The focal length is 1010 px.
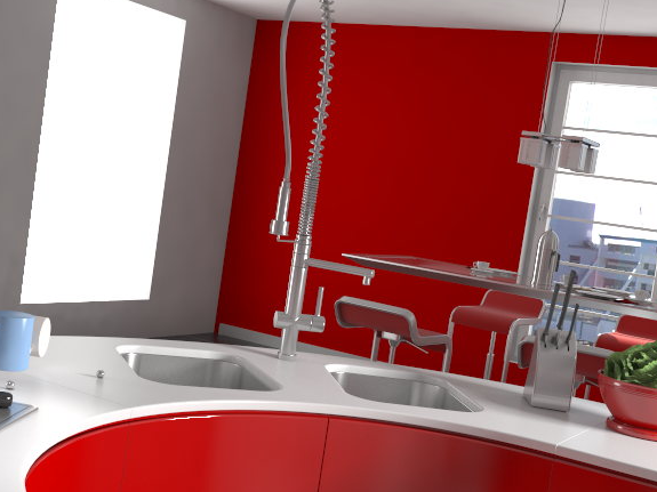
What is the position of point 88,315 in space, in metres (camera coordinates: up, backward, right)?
(-0.49, -7.06, -1.69)

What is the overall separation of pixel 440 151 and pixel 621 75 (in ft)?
4.40

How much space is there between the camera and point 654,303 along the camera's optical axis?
4.86 metres

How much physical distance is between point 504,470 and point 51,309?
17.0ft

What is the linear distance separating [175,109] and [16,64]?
5.19 feet

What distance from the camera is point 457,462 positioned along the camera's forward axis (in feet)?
6.80

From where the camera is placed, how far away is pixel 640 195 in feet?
22.5

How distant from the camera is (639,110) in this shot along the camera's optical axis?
689 centimetres

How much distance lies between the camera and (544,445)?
6.61 ft

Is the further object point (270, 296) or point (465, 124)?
point (270, 296)

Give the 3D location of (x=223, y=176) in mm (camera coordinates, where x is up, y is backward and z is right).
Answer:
(564, -8202, -854)

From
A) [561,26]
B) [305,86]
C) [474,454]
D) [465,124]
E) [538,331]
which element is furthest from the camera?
[305,86]

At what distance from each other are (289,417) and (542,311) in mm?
4224

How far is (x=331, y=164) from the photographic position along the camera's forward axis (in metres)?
7.90

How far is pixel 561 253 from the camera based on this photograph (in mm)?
7123

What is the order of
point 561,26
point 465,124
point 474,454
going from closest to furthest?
point 474,454
point 561,26
point 465,124

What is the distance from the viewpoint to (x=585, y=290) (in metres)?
4.84

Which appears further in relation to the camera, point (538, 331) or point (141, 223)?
point (141, 223)

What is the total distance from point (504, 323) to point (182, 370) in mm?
3610

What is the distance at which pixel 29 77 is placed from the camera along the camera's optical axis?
626 cm

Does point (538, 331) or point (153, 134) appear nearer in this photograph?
point (538, 331)

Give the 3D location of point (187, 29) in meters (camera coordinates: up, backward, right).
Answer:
(1.61, -7.53, -1.05)

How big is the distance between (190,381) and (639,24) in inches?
192
